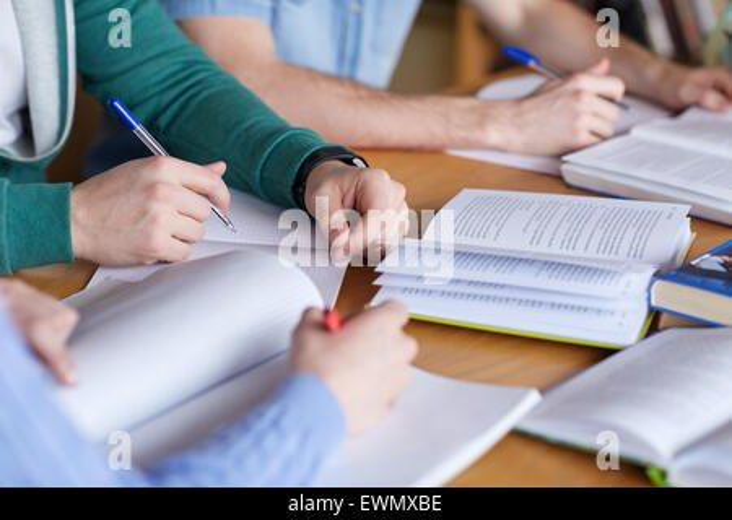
<question>Measure how far the green book at pixel (539, 265) and the spot at pixel (384, 228) are from each other. Measure in centimeters.</question>
<answer>About 11.9 cm apart.</answer>
<question>Give the depth of the spot at pixel (254, 291) relative to the camera. Measure in centimeters.</question>
<answer>About 74.7 cm from the camera.</answer>
<question>Estimate how far from the lens the wristwatch at pixel (318, 161) is. Measure in centimeters.</question>
<answer>Close to 95.2 cm.</answer>
<question>How far apart are the blue pen at pixel (155, 145) and the wristwatch at pixel (318, 161) in real space, point to point, in centimeters?</question>
<answer>Looks like 12.4 cm.</answer>
<question>Tell me how far into the scene the blue pen at pixel (155, 145) sits, measured from the camera. Measure in centimeters.</question>
<answer>I'd say 93.1 cm.</answer>
<question>Looking at this photo, what's the depth of the green book at pixel (539, 265), in centimeters?</question>
<answer>I'd estimate 81.8 cm.</answer>
<question>Can you tell me whether the spot at pixel (578, 166) or the spot at pixel (464, 309) is closer to the camera?</question>
<answer>the spot at pixel (464, 309)</answer>
